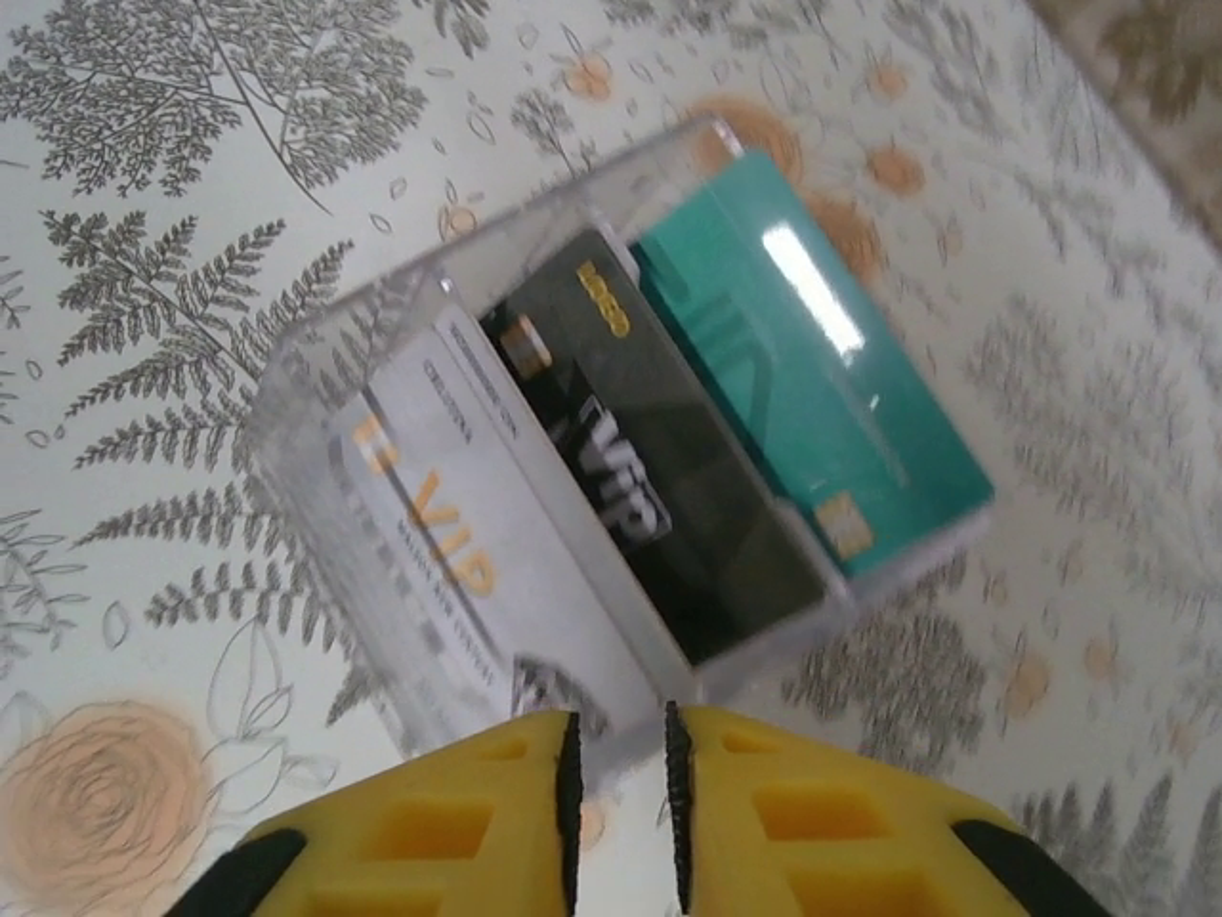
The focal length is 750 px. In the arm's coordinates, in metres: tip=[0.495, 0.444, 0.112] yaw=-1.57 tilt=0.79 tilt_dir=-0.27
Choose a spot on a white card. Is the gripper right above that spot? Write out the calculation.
White card: at (449, 574)
Spot straight below the gripper: (524, 727)
Error right in the picture ≈ -0.020 m
Error up in the picture ≈ 0.030 m
Picture right, in the arm's axes = (cos(yaw), sin(yaw)) = (cos(-1.57), sin(-1.57)) = (0.001, -1.000)
Picture up, in the arm's axes = (-sin(yaw), cos(yaw)) = (1.000, 0.001)
Move = error right · picture right + error up · picture up = -0.020 · (0.001, -1.000) + 0.030 · (1.000, 0.001) = (0.030, 0.020) m
Goal = tip + move = (0.495, 0.444) + (0.030, 0.020) = (0.525, 0.464) m
Length of the move = √(0.030² + 0.020²) = 0.036 m
Lined up (within 0.02 m)? 0.036 ≥ 0.02, so no
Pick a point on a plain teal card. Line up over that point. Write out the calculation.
Plain teal card: at (802, 363)
Spot straight below the gripper: (524, 727)
Error right in the picture ≈ 0.046 m
Error up in the picture ≈ 0.069 m
Picture right, in the arm's axes = (cos(yaw), sin(yaw)) = (cos(-1.57), sin(-1.57)) = (0.001, -1.000)
Picture up, in the arm's axes = (-sin(yaw), cos(yaw)) = (1.000, 0.001)
Move = error right · picture right + error up · picture up = 0.046 · (0.001, -1.000) + 0.069 · (1.000, 0.001) = (0.069, -0.046) m
Goal = tip + move = (0.495, 0.444) + (0.069, -0.046) = (0.564, 0.398) m
Length of the move = √(0.069² + (-0.046)²) = 0.083 m
Lined up to begin with (within 0.02 m)? 0.083 ≥ 0.02, so no
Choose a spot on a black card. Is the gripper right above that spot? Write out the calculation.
Black card: at (631, 478)
Spot straight below the gripper: (524, 727)
Error right in the picture ≈ 0.014 m
Error up in the picture ≈ 0.048 m
Picture right, in the arm's axes = (cos(yaw), sin(yaw)) = (cos(-1.57), sin(-1.57)) = (0.001, -1.000)
Picture up, in the arm's axes = (-sin(yaw), cos(yaw)) = (1.000, 0.001)
Move = error right · picture right + error up · picture up = 0.014 · (0.001, -1.000) + 0.048 · (1.000, 0.001) = (0.048, -0.014) m
Goal = tip + move = (0.495, 0.444) + (0.048, -0.014) = (0.543, 0.430) m
Length of the move = √(0.048² + (-0.014)²) = 0.050 m
Lined up (within 0.02 m)? 0.050 ≥ 0.02, so no
